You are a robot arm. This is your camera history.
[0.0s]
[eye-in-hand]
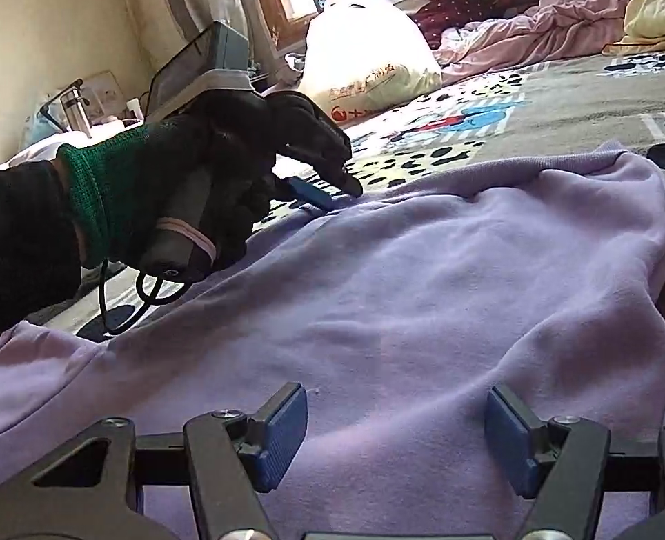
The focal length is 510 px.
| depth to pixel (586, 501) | 0.061m. |
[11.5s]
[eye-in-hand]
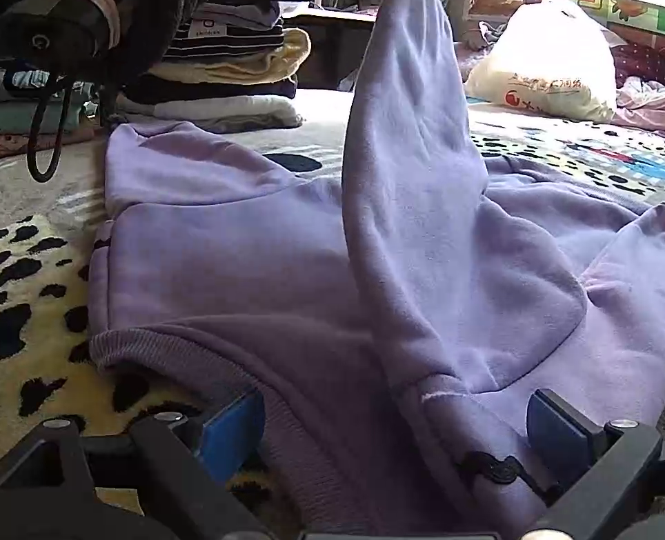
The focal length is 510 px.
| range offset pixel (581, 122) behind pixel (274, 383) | 0.877m. |
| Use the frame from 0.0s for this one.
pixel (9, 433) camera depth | 0.264m. |
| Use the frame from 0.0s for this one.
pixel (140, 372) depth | 0.289m. |
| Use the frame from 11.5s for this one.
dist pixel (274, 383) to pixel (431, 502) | 0.067m. |
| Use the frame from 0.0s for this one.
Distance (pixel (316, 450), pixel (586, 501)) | 0.127m. |
